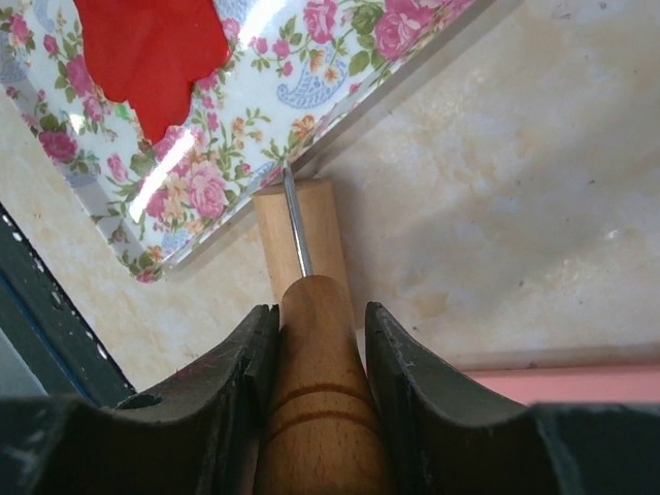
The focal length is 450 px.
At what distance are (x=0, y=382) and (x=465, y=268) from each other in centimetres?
52.4

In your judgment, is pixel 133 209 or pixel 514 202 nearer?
pixel 514 202

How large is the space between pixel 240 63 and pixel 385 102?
83mm

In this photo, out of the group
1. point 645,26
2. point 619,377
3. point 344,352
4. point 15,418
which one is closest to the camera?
point 15,418

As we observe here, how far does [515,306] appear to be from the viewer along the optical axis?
21.1 centimetres

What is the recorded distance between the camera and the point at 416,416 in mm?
61

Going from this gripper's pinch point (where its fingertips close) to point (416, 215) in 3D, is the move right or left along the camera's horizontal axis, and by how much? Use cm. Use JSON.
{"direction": "right", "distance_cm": 4.5}

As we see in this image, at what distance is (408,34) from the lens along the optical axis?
194 millimetres

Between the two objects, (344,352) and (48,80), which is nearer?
(344,352)

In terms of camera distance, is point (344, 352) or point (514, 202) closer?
point (344, 352)

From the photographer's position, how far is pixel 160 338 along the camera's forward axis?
34.6 cm

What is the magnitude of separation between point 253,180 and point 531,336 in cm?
16.8

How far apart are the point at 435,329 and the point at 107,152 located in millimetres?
246

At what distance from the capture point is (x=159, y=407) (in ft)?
0.22

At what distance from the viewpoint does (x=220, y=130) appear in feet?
0.84

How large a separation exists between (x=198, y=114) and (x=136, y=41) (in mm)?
57

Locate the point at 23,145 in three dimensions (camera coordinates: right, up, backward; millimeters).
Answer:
(-241, 80, -350)

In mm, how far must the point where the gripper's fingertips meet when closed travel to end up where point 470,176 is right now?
101

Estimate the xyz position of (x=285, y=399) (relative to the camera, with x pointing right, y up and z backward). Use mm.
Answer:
(-10, -34, -98)

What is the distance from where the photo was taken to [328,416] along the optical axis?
0.09 m

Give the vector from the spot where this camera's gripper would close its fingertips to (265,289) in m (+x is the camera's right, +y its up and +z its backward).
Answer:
(-0.038, -0.005, -0.132)

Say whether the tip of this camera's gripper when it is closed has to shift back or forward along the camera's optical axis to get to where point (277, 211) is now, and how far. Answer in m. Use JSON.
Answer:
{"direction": "forward", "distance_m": 0.068}

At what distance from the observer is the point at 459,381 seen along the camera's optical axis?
8.4 centimetres

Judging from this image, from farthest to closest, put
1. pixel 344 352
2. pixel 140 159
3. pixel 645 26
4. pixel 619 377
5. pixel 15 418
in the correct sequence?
1. pixel 140 159
2. pixel 619 377
3. pixel 645 26
4. pixel 344 352
5. pixel 15 418

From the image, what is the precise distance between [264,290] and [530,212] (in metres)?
0.16

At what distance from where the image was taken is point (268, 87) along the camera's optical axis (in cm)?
23.3

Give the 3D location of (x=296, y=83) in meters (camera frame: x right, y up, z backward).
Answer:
(-0.017, 0.083, -0.225)
